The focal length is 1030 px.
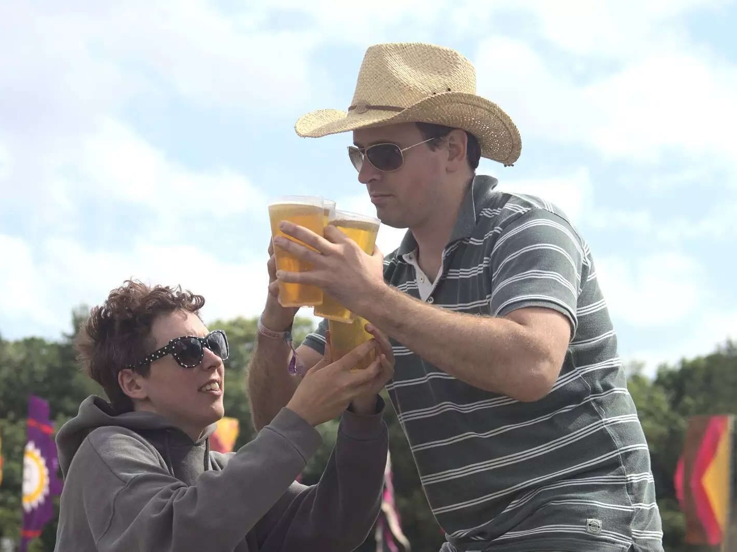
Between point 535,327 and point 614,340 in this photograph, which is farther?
point 614,340

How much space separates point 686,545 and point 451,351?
163 feet

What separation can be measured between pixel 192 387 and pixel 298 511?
29.3 inches

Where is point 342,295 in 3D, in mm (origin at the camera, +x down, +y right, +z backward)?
(65, -85, -3353)

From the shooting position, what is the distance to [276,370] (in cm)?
469

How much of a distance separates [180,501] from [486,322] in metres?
1.19

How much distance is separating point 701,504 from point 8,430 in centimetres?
3689

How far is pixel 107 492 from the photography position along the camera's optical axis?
145 inches

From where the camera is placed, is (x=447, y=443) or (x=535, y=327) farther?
(x=447, y=443)

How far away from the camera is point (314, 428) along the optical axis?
3.70 meters

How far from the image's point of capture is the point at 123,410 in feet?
14.0

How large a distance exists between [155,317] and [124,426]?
0.49 metres

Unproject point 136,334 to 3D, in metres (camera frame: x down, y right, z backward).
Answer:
(0.24, -0.97, -4.27)

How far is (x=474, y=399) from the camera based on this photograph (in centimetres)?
392

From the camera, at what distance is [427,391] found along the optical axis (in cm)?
413

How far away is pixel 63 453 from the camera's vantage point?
4.10 meters

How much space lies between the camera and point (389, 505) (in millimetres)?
33412

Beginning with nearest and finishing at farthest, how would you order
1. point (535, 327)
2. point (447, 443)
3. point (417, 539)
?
1. point (535, 327)
2. point (447, 443)
3. point (417, 539)

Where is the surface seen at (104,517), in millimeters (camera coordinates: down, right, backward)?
(860, -941, -3649)

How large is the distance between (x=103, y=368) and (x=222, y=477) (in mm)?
1079

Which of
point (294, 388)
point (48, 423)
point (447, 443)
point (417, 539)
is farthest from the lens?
point (417, 539)

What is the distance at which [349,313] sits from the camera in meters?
3.69

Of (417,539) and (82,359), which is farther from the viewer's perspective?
(417,539)
